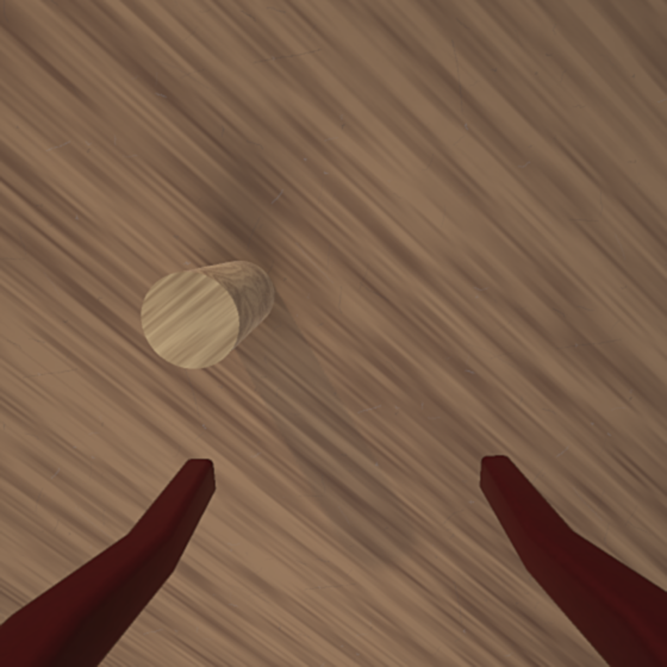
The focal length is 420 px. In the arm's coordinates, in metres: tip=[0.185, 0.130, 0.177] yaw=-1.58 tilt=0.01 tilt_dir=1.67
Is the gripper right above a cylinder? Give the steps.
Cylinder: at (205, 312)
Spot straight below the gripper: (346, 374)
Gap right in the picture ≈ -0.044 m
Gap up in the picture ≈ 0.044 m
Picture right, in the arm's axes = (cos(yaw), sin(yaw)) = (cos(-1.58), sin(-1.58)) = (-0.009, -1.000)
Picture up, in the arm's axes = (-sin(yaw), cos(yaw)) = (1.000, -0.009)
Move = gap right × picture right + gap up × picture up = -0.044 × (-0.009, -1.000) + 0.044 × (1.000, -0.009) = (0.044, 0.044) m
Target = tip + move = (0.185, 0.130) + (0.044, 0.044) = (0.229, 0.174) m
Distance to move = √(0.044² + 0.044²) = 0.062 m
Lined up (within 0.02 m)? 0.062 ≥ 0.02, so no
